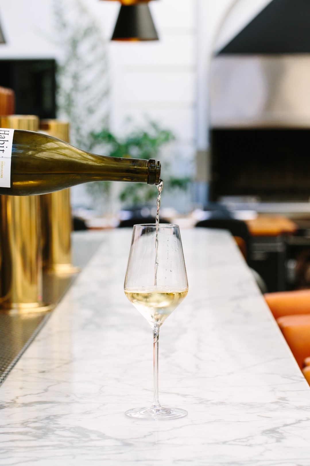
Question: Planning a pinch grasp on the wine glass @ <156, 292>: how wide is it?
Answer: Just about 0.072 m.

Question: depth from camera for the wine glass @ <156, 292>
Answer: About 1.121 m from the camera.

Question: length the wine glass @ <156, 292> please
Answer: 0.225 m, roughly.

